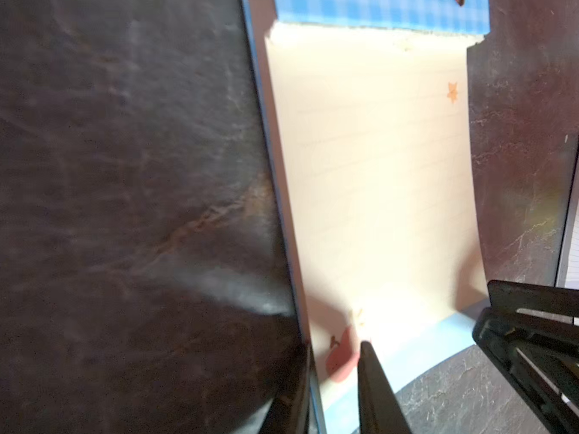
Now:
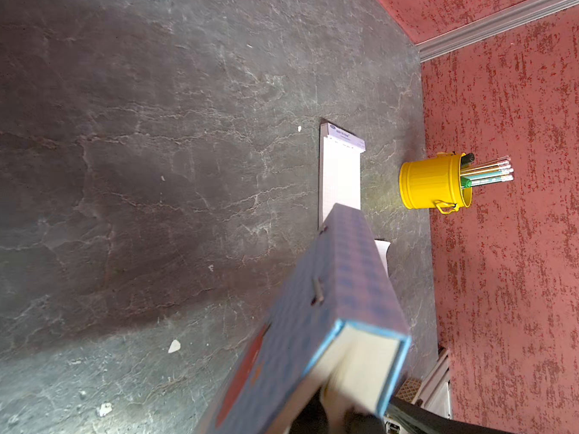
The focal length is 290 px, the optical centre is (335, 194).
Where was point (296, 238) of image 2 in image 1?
hidden
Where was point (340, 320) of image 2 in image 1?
moved
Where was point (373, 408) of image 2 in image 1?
moved
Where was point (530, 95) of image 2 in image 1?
out of view
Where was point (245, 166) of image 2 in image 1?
[521, 194]
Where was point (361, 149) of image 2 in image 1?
out of view
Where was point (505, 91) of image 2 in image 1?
out of view
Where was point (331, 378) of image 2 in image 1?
moved
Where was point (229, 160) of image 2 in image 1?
[512, 186]
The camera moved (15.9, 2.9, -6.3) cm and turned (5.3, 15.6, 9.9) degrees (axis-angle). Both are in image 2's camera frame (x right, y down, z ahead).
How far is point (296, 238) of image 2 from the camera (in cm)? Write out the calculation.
Same point in image 1: hidden, so can't triangulate
Depth by eye ≈ 33.6 cm
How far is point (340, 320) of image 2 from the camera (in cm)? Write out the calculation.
Same point in image 1: it moved, so can't triangulate
Depth by eye ≈ 6.0 cm
